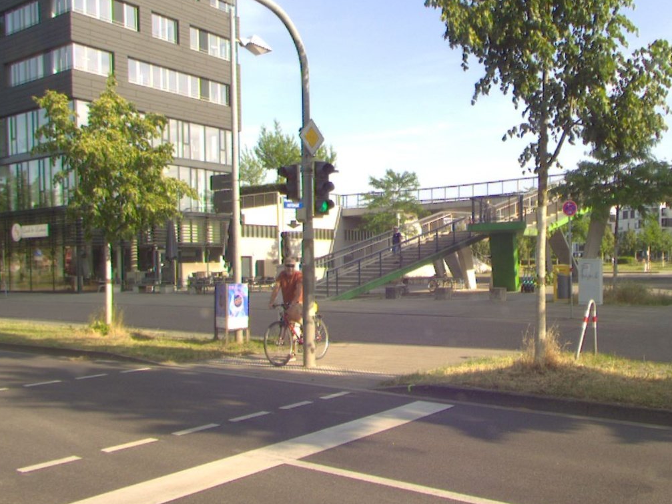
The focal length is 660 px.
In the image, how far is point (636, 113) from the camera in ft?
24.6

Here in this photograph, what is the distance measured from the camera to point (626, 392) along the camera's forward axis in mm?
7084

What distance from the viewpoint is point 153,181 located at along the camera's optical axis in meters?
14.0

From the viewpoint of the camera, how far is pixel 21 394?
341 inches

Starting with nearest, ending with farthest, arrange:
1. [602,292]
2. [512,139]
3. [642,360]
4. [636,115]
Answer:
1. [636,115]
2. [512,139]
3. [642,360]
4. [602,292]

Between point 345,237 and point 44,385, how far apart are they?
178ft

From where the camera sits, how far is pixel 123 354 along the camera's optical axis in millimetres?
11789

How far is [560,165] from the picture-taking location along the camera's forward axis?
28.9 ft

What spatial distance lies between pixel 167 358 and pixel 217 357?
841 millimetres

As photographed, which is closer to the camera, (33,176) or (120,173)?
(120,173)

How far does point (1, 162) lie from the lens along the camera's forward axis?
45.3m

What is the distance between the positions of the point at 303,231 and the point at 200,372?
479 cm

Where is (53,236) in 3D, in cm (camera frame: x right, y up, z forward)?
(-1686, 86, 4176)

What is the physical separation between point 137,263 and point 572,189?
101ft

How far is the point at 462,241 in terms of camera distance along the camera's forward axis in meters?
33.1

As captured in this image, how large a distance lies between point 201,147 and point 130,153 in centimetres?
3434

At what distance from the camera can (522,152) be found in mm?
8929

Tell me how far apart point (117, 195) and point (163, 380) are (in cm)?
600

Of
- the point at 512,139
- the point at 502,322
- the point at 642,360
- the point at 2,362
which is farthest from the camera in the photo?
the point at 502,322

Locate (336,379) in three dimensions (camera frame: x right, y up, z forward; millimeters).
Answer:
(27, -1750, 9331)

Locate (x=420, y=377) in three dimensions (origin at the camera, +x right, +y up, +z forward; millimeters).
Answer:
(1182, -1675, 8978)

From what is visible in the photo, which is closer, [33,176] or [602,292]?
[602,292]
